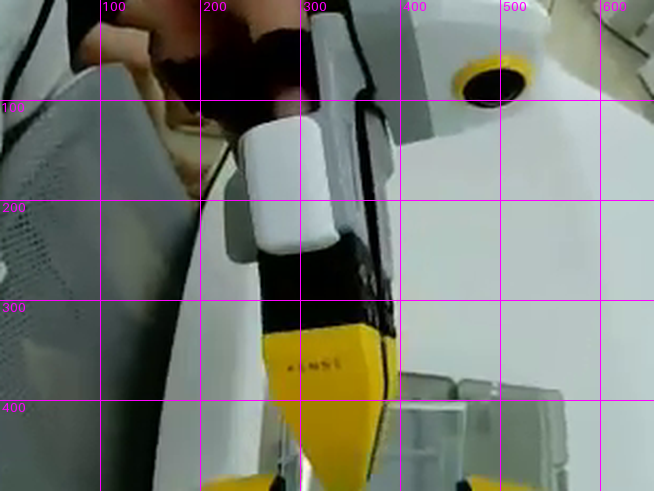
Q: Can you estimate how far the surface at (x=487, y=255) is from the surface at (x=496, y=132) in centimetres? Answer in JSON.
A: {"result_cm": 20.4}
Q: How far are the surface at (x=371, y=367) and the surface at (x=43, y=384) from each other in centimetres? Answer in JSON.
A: {"result_cm": 19.8}
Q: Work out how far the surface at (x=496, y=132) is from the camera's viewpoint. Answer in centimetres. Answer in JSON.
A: {"result_cm": 54.1}
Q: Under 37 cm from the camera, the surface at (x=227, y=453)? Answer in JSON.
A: {"result": true}
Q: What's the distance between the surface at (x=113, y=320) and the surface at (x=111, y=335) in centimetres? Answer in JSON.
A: {"result_cm": 1.0}
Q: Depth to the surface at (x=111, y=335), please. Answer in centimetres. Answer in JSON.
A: {"result_cm": 26.7}
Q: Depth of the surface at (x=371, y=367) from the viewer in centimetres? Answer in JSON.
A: {"result_cm": 10.5}
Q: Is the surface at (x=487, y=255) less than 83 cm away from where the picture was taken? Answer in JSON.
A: {"result": true}
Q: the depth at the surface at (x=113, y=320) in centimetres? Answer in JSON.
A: {"result_cm": 26.9}
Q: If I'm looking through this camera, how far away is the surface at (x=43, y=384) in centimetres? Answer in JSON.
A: {"result_cm": 20.1}
